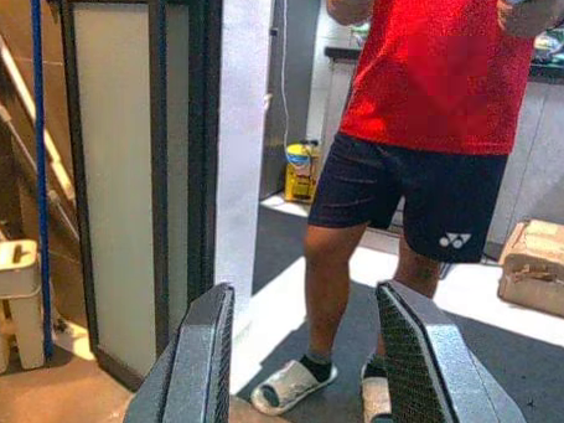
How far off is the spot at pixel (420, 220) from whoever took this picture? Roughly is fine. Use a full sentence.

From where the picture was taken, the spot at pixel (420, 220) is about 113cm away.

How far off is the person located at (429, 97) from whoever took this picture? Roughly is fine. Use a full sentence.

From where the picture was taken, the person located at (429, 97) is about 102cm away.

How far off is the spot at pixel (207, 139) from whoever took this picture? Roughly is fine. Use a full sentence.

From where the picture was taken, the spot at pixel (207, 139) is about 113cm away.

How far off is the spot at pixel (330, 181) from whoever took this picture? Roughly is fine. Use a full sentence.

From where the picture was taken, the spot at pixel (330, 181) is about 113cm away.

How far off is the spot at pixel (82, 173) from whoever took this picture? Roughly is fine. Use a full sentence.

From where the picture was taken, the spot at pixel (82, 173) is about 121cm away.

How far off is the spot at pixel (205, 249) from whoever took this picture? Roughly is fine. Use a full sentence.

From where the picture was taken, the spot at pixel (205, 249) is about 122cm away.

